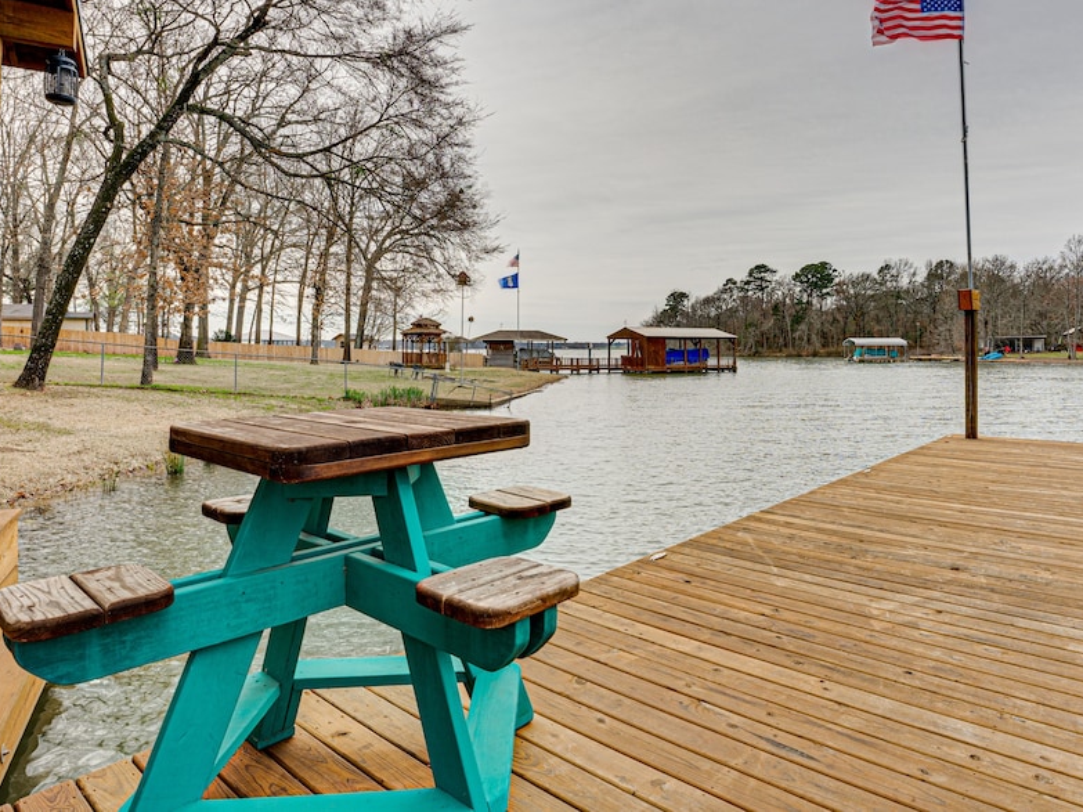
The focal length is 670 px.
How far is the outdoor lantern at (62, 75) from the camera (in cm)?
319.7
